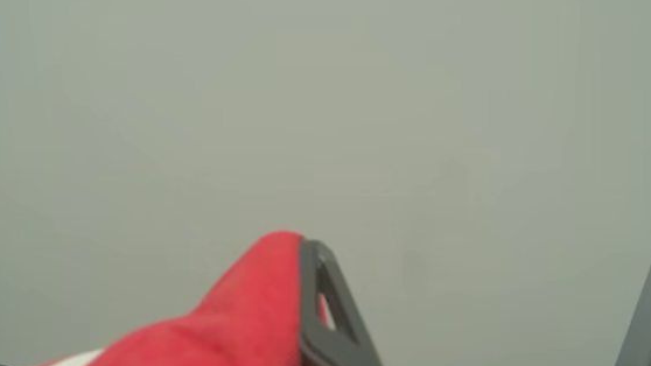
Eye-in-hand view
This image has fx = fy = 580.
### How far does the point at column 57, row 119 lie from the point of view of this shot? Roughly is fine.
70cm

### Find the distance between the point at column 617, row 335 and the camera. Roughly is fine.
64cm

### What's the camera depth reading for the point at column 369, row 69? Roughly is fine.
62cm

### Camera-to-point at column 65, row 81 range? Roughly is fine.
68cm

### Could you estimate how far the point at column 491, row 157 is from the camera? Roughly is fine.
62cm

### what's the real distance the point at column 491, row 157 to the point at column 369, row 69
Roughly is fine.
16cm

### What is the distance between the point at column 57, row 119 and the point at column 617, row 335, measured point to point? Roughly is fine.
71cm

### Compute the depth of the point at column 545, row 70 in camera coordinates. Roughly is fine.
59cm

